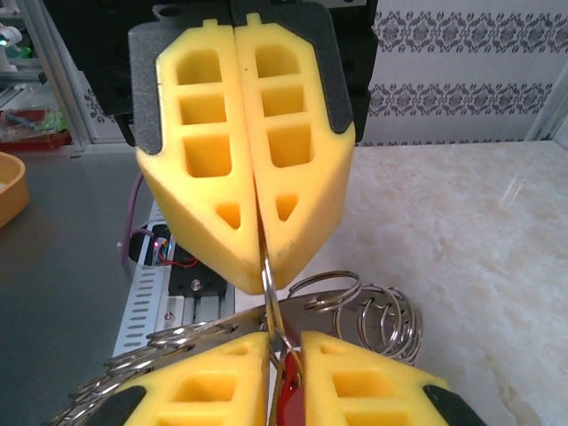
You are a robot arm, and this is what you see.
How far back from the lens is the surface at [306, 41]? Answer: Approximately 3.5 in.
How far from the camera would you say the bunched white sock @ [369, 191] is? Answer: No bunched white sock visible.
